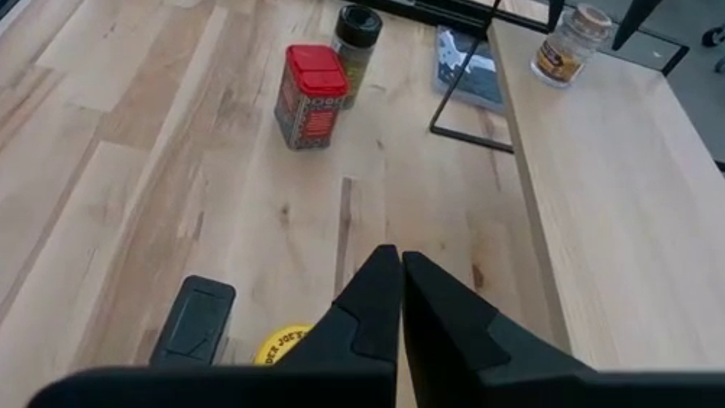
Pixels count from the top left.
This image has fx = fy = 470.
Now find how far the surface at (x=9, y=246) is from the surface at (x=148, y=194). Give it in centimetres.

about 10 centimeters

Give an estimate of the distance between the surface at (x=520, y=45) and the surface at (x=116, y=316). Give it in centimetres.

about 40 centimeters

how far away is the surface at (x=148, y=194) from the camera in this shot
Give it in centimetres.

about 39 centimeters

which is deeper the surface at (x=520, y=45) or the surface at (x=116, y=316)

the surface at (x=520, y=45)

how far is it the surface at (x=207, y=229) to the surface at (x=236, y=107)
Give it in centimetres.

about 15 centimeters

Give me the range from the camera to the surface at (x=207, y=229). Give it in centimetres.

about 39 centimeters

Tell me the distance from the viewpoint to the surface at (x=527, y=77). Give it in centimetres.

about 40 centimeters

